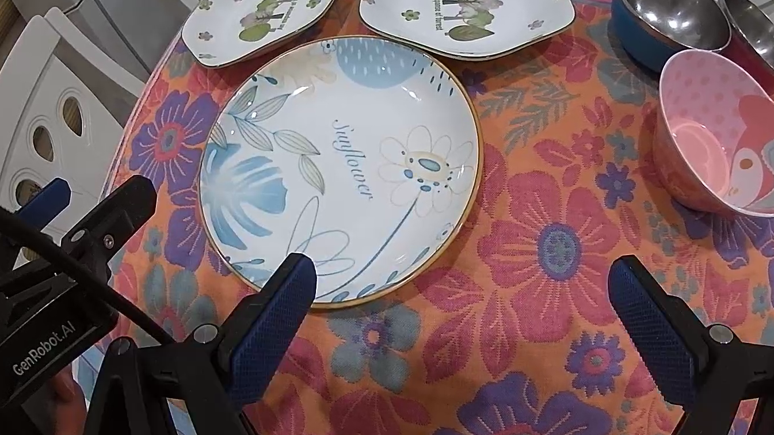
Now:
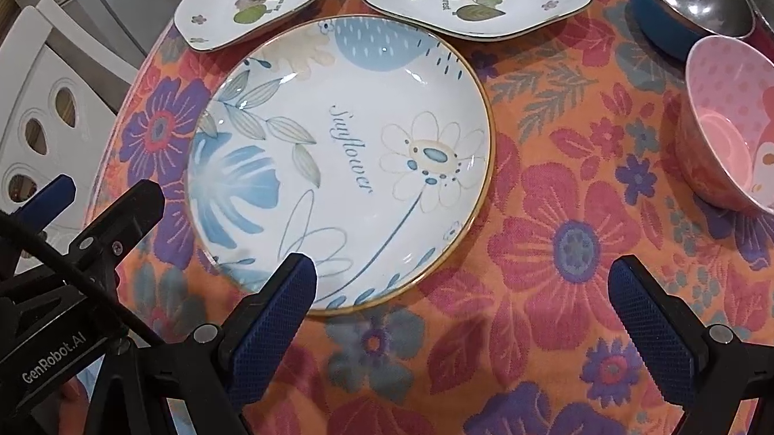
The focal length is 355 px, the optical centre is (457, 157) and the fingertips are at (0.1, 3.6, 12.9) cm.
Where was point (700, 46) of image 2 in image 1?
[674, 60]
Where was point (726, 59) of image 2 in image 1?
[701, 71]
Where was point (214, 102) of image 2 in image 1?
[224, 115]
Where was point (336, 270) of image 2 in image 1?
[340, 268]
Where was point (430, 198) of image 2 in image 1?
[425, 204]
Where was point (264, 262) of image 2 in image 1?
[272, 262]
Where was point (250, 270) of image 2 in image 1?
[260, 269]
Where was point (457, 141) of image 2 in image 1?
[449, 152]
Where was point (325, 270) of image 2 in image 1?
[329, 268]
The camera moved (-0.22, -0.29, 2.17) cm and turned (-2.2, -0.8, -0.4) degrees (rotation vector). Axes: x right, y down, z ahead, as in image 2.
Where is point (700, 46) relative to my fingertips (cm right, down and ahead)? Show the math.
Match in image 1: (674, 60)
Lens distortion: too large to triangulate
Depth by eye ~ 19.0 cm
Right of the camera ~ 16.5 cm
Down from the camera ~ -7.5 cm
From the fingertips = (right, down, depth) - fingertips = (16.5, -7.5, 19.0) - (0.1, 3.6, 12.9) = (16.4, -11.1, 6.1) cm
Between the fingers? no
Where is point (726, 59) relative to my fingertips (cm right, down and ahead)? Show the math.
Match in image 1: (701, 71)
Lens distortion: too large to triangulate
Depth by eye ~ 20.2 cm
Right of the camera ~ 20.2 cm
Down from the camera ~ -7.4 cm
From the fingertips = (right, down, depth) - fingertips = (20.2, -7.4, 20.2) - (0.1, 3.6, 12.9) = (20.1, -11.0, 7.3) cm
Between the fingers? no
